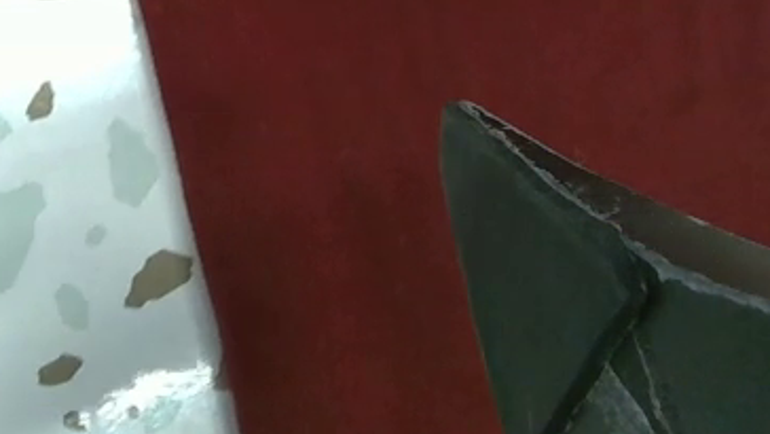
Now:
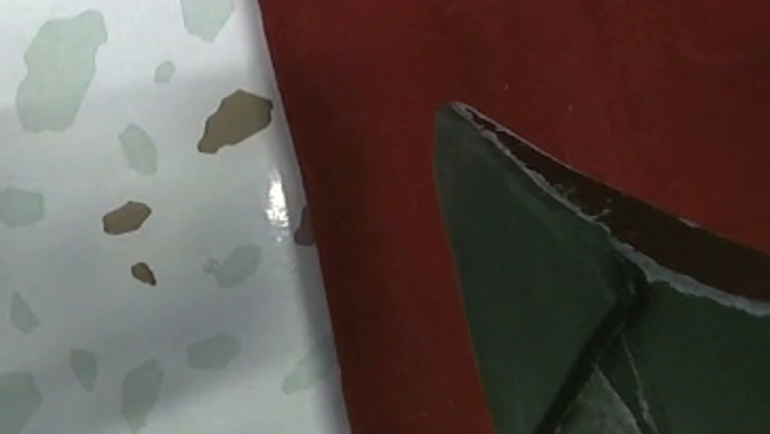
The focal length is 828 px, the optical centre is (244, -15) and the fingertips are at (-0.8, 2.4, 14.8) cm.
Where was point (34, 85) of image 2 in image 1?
out of view
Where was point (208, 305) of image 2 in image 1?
out of view
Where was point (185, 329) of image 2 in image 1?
out of view
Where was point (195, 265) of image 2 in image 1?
[122, 412]
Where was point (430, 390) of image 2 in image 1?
out of view
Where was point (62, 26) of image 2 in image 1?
[5, 197]
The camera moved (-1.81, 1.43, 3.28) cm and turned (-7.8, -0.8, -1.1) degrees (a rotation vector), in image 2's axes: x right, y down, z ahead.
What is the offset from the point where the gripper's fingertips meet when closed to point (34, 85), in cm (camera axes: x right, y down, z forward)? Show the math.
Match in image 1: out of view, so can't triangulate
Estimated depth ≈ 17.2 cm
Right of the camera = (x - centre x) * depth / focal length = (34 - 244) * 17.2 / 828 = -4.4 cm
Down from the camera = (y - centre y) * depth / focal length = (85 - (-15)) * 17.2 / 828 = 2.1 cm
From the fingertips = (right, down, depth) - fingertips = (-4.4, 2.1, 17.2) - (-0.8, 2.4, 14.8) = (-3.6, -0.3, 2.4) cm
Is that point where the fingertips would close? no
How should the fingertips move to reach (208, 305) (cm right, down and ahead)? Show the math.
Match in image 1: out of view, so can't triangulate
Estimated depth ≈ 17.7 cm
Right of the camera = (x - centre x) * depth / focal length = (208 - 244) * 17.7 / 828 = -0.8 cm
Down from the camera = (y - centre y) * depth / focal length = (305 - (-15)) * 17.7 / 828 = 6.8 cm
From the fingertips = (right, down, depth) - fingertips = (-0.8, 6.8, 17.7) - (-0.8, 2.4, 14.8) = (0.0, 4.4, 2.9) cm
Is that point where the fingertips would close? no
